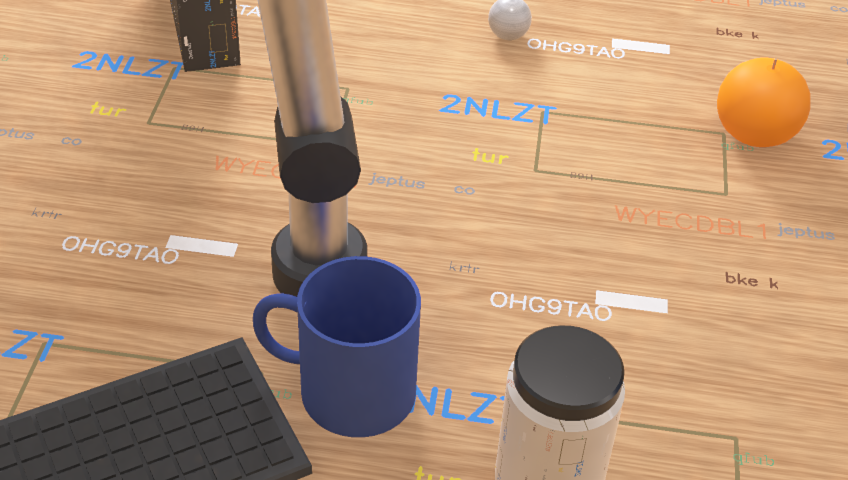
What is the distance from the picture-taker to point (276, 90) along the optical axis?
2.904ft

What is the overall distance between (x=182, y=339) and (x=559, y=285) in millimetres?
301

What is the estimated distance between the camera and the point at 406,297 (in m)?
0.91

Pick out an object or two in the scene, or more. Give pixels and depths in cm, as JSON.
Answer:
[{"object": "jar", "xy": [560, 407], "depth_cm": 78.4}]

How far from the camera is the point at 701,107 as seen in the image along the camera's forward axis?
1206mm

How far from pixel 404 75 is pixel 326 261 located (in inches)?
11.73

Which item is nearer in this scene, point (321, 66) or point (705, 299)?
point (321, 66)

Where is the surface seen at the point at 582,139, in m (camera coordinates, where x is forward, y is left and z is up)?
(1.165, -0.144, 0.091)

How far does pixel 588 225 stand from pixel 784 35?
36.5 centimetres

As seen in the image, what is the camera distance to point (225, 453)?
34.70 inches

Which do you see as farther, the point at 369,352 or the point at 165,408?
the point at 165,408

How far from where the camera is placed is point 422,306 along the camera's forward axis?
3.314ft

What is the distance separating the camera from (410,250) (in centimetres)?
105.4

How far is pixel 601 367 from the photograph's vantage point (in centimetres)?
80.6

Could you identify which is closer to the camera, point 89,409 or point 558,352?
point 558,352

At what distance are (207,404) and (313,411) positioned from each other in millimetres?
76

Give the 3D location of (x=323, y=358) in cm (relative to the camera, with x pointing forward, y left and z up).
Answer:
(86.6, 6.8, -8.0)

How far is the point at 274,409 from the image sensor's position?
2.999 feet
